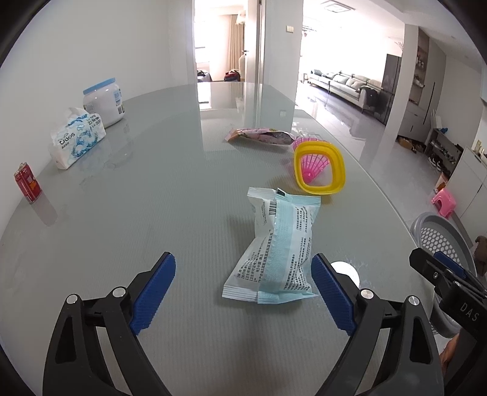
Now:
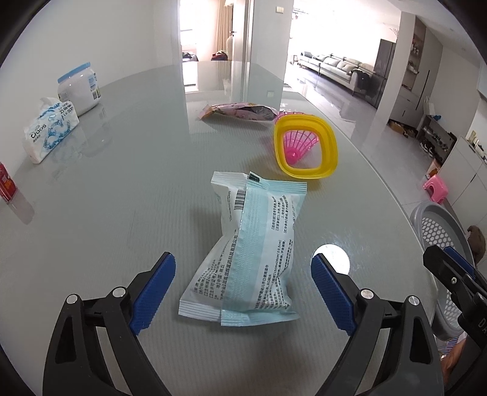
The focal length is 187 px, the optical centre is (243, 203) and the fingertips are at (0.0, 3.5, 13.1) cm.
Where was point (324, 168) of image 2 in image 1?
[334, 185]
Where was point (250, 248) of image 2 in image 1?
[282, 242]
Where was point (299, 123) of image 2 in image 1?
[313, 148]
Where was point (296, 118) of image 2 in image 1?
[311, 144]
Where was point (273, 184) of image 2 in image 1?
[295, 198]
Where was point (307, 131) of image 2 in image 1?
[320, 154]
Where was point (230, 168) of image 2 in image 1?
[259, 185]
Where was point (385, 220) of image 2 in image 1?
[386, 228]
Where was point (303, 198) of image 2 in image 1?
[318, 208]
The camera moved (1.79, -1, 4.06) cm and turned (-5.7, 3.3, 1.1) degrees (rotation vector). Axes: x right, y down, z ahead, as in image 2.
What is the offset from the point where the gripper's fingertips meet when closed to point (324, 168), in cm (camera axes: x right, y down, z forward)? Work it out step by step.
In image 1: (334, 185)
Lens distortion: small
With the camera's turn undone = (334, 185) rotated by (5.7, -3.3, -1.1) degrees = (322, 165)
Shift in y = 165 - 168 = -3 px, too small to triangulate
Estimated depth ≈ 19.0 cm
Right of the camera ≈ 8.8 cm
Down from the camera ≈ -3.9 cm
Offset = (right, down, depth) - fingertips = (8.8, -3.9, 19.0) - (0.0, 3.5, 13.1) = (8.8, -7.4, 5.9) cm
Between the fingers? no
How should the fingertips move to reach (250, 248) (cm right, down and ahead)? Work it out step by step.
In image 1: (282, 242)
Lens distortion: small
With the camera's turn undone = (282, 242) rotated by (5.7, -3.3, -1.1) degrees = (271, 222)
Shift in y = 222 - 248 = -26 px
Pixels from centre = 222 - 203 = 19 px
Depth = (focal length * move down - pixels from centre * move ahead) / shift = (187 * (-1) - 19 * 4.06) / (-26) = (-187 - 77.14) / (-26) = -264.14 / (-26) = 10.2 cm
Right of the camera = (x - centre x) * depth / focal length = (250 - 243) * 10.2 / 187 = 0.4 cm
Down from the camera = (y - centre y) * depth / focal length = (248 - 203) * 10.2 / 187 = 2.5 cm
Offset = (right, down, depth) - fingertips = (0.4, 2.5, 10.2) - (0.0, 3.5, 13.1) = (0.4, -1.0, -2.9) cm
Between the fingers? maybe
